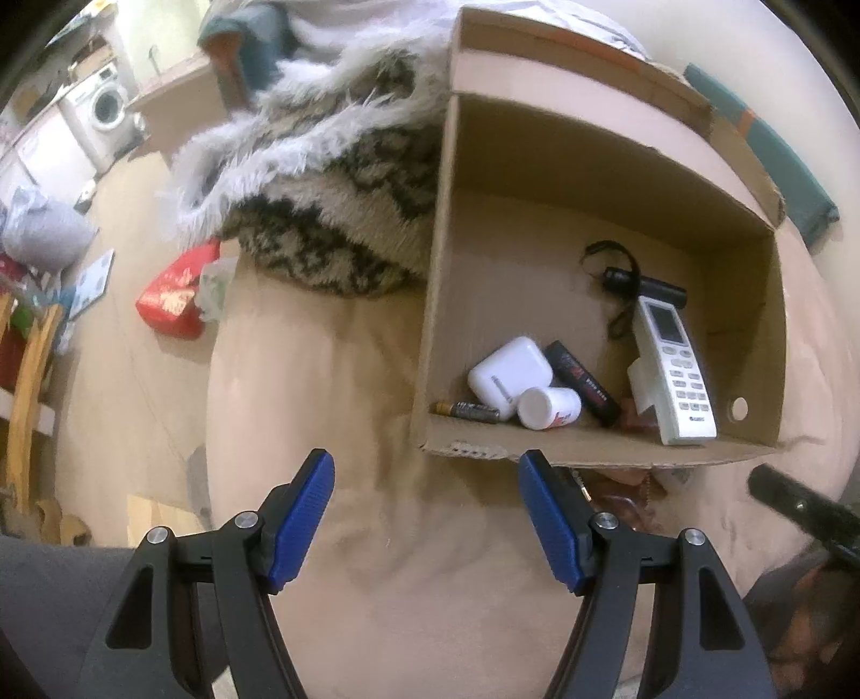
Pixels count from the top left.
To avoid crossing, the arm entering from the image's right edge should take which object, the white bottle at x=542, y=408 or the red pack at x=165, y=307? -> The white bottle
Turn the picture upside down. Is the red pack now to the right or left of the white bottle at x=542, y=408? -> Right
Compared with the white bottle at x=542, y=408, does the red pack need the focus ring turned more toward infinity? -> Yes
